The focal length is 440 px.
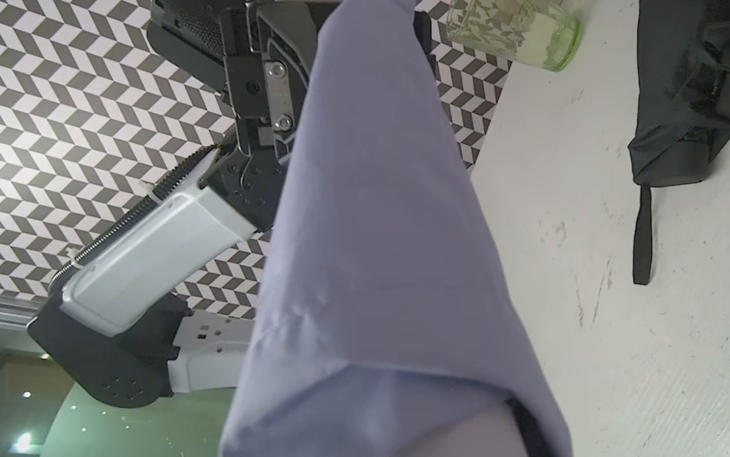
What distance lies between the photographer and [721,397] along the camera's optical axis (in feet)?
0.813

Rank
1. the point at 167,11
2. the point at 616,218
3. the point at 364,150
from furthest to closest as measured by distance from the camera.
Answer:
the point at 616,218 → the point at 167,11 → the point at 364,150

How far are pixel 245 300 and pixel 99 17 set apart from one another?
43.9 cm

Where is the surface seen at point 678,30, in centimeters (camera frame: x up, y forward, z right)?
(13.1, 29.3, 22.3)

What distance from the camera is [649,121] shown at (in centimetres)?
30.2

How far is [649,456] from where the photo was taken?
0.938 feet

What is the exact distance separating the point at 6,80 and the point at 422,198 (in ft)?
2.334

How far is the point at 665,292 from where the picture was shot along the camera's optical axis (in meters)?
0.296

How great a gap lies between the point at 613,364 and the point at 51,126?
72.0 cm

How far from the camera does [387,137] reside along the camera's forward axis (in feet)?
0.336

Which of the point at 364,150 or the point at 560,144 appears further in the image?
the point at 560,144

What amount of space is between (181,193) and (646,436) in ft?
1.178

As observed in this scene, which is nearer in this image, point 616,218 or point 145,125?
point 616,218

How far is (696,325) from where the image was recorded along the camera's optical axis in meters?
0.270

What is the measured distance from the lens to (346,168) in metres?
0.095

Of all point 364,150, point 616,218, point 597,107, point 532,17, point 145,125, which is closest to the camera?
point 364,150

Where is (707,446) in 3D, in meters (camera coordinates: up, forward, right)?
(-0.121, 0.250, 0.205)

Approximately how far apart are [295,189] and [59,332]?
356mm

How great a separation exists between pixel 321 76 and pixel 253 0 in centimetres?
12.0

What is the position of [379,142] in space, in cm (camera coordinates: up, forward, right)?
(1.8, 10.1, 0.4)

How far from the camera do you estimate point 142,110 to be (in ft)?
2.070

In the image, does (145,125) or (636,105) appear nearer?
(636,105)

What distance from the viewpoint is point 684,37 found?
287 millimetres
